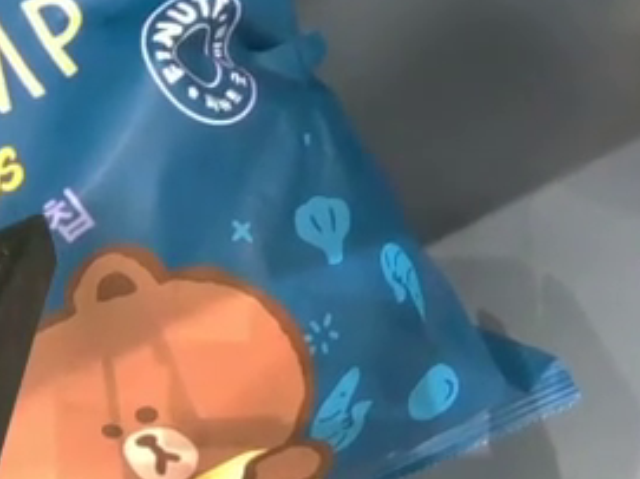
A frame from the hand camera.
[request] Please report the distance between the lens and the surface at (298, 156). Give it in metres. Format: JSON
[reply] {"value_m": 0.194}
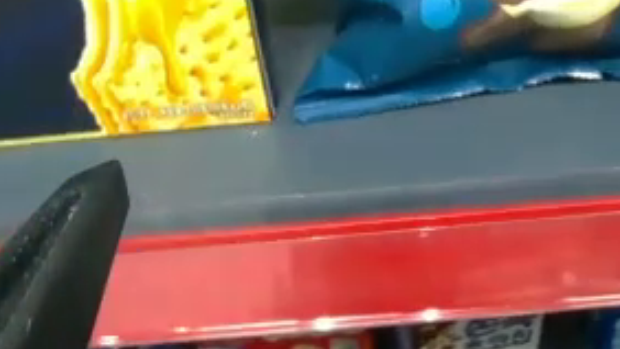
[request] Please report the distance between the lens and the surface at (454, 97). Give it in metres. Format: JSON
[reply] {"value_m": 0.292}
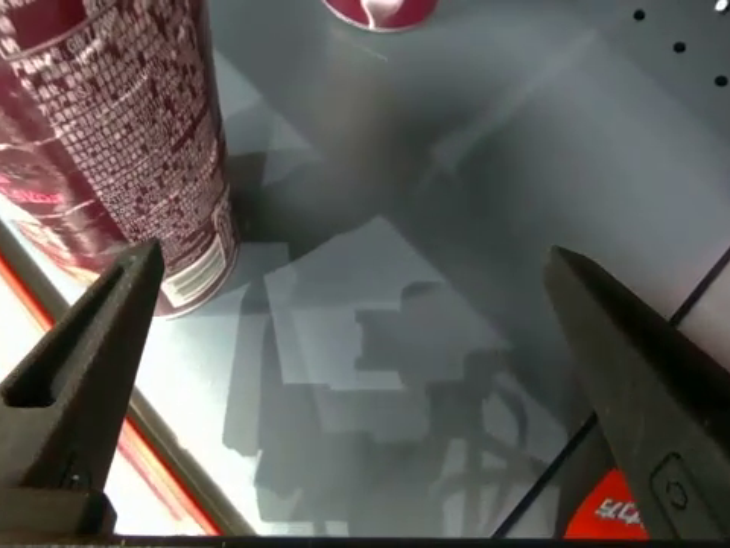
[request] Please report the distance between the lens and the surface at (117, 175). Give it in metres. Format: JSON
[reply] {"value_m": 0.101}
